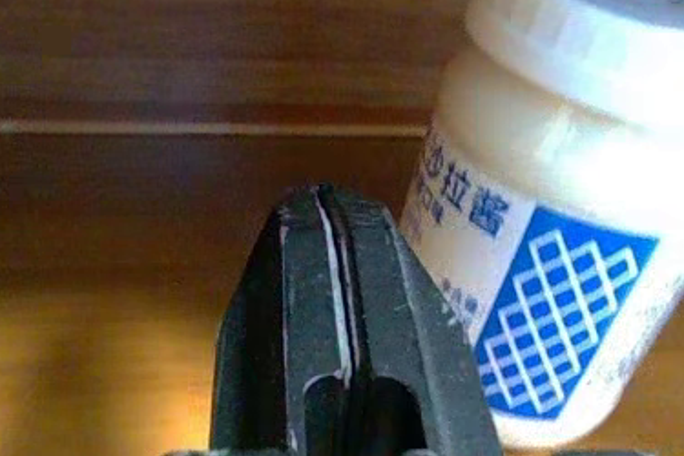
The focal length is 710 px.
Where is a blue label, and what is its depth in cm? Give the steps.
Position in the image: (573, 272)
Edges: (500, 291), (602, 336)
Apparent span = √((602 − 500)² + (336 − 291)²) = 111 px
Physical span ≈ 2.1 cm
Depth = focal length × physical span / apparent span = 710 × 2.1 / 111 = 13.4 cm
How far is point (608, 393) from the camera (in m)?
0.143
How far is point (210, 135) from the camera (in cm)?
23.6
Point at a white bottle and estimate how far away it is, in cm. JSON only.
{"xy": [617, 90], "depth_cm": 10.8}
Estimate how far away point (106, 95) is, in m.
0.233
